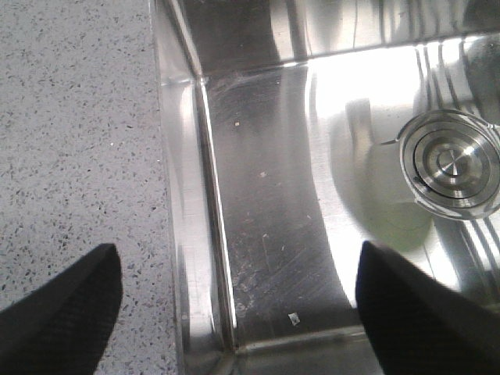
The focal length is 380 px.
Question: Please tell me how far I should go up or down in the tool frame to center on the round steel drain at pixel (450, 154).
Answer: 7.6 cm down

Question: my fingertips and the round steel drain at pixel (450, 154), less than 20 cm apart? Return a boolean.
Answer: false

